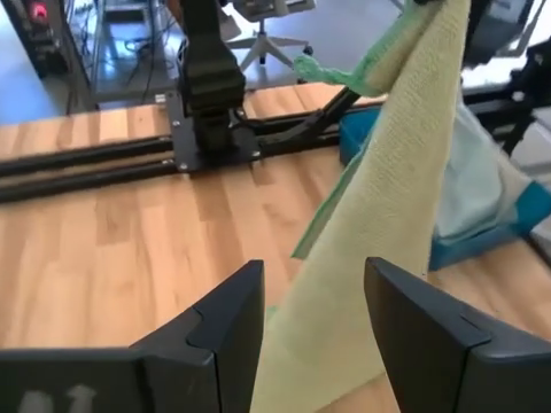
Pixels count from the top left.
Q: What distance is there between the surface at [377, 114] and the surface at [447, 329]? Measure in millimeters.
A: Roughly 550 mm in a straight line.
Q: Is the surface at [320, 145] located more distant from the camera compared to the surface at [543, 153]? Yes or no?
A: No.
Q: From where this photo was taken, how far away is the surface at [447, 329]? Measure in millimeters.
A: I'd estimate 63 mm.
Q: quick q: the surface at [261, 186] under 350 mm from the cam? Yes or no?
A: No.
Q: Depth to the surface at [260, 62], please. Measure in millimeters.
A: Close to 2373 mm.
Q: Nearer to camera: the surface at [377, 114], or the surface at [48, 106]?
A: The surface at [377, 114] sits closer.
